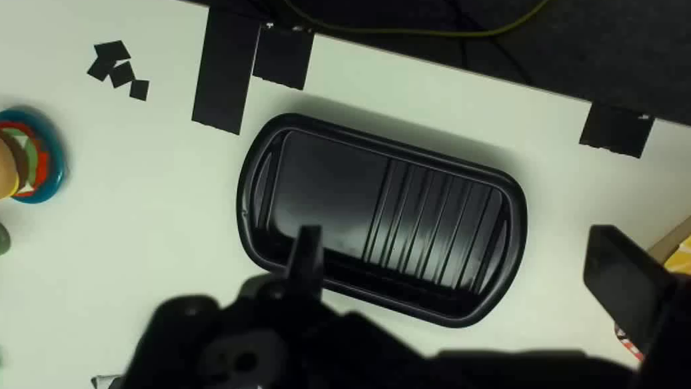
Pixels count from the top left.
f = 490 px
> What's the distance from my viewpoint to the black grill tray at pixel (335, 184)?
About 45.6 centimetres.
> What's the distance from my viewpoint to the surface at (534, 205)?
About 42.6 centimetres.
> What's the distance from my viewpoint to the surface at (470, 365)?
About 9.2 centimetres.
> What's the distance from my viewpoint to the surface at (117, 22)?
About 45.6 centimetres.
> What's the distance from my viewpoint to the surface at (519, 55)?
About 109.6 centimetres.
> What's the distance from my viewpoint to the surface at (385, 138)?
About 41.3 centimetres.
